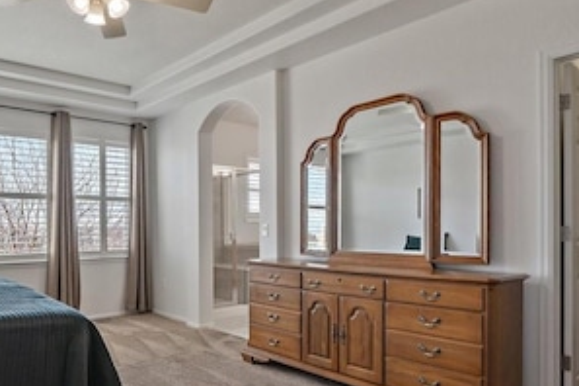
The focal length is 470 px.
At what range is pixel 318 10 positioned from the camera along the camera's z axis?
3.47 metres

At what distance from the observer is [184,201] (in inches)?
210

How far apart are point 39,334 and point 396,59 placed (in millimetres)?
2977

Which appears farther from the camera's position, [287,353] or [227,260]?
[227,260]

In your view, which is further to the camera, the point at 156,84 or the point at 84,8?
the point at 156,84

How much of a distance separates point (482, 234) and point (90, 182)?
4134mm

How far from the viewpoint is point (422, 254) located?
3.35 m

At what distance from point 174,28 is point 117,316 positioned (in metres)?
3.37

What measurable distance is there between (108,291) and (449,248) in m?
3.88

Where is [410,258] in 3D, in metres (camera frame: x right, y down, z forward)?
(0.76, 0.46, 3.39)

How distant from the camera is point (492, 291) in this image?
8.85ft

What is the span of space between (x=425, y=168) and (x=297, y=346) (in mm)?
1513

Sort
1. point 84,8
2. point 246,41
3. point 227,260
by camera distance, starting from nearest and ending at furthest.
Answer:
point 84,8 → point 246,41 → point 227,260

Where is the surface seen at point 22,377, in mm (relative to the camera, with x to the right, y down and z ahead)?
(-1254, 865, 1927)

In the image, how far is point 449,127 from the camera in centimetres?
335

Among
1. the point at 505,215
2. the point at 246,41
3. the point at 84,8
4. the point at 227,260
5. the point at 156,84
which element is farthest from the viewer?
the point at 227,260

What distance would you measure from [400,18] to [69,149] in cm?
355

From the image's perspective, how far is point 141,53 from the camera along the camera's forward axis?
4.23 meters

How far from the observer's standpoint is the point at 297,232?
13.7 feet

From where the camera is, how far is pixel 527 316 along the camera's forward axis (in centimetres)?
301

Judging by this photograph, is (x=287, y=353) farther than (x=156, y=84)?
No

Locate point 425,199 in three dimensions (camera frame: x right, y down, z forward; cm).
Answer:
(84, 7, 337)

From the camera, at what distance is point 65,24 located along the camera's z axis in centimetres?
348
